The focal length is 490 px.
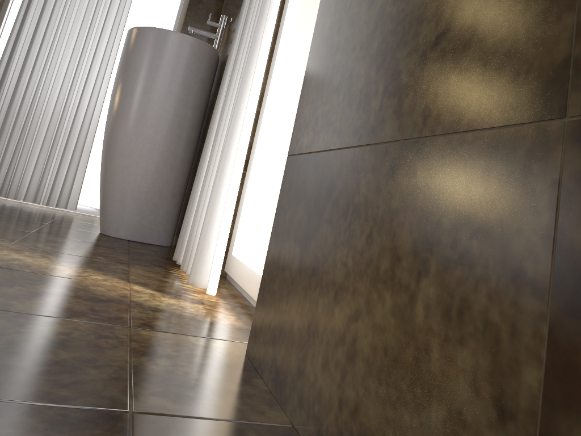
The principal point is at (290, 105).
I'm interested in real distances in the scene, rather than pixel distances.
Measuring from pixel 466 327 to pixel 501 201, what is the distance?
0.33 feet

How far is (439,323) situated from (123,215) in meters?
1.85

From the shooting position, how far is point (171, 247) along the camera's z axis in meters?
2.15

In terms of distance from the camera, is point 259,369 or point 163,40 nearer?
point 259,369

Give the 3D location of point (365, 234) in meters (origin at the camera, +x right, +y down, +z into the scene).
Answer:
(0.09, 0.15, 0.57)

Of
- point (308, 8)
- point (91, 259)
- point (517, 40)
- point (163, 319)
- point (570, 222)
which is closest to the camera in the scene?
point (570, 222)

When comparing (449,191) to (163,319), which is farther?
(163,319)

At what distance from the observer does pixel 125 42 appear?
221 cm

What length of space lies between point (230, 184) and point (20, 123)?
189 centimetres

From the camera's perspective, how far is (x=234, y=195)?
1.22m

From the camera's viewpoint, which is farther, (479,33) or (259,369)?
(259,369)

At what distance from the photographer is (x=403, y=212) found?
50 cm

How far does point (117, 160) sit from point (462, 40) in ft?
6.00

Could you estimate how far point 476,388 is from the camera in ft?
1.16

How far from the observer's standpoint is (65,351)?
0.70 m

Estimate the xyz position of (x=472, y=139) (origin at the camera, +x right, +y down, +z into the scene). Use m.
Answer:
(0.16, 0.03, 0.43)

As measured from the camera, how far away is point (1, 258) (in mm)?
1203

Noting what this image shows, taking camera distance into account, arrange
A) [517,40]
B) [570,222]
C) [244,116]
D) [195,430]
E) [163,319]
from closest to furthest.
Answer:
[570,222]
[517,40]
[195,430]
[163,319]
[244,116]

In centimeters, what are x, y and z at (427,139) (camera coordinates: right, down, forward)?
(14, 4, 50)

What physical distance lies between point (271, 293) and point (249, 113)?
1.77 feet

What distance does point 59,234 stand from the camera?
180cm

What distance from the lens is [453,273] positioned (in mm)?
408

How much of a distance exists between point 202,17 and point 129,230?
1.47m
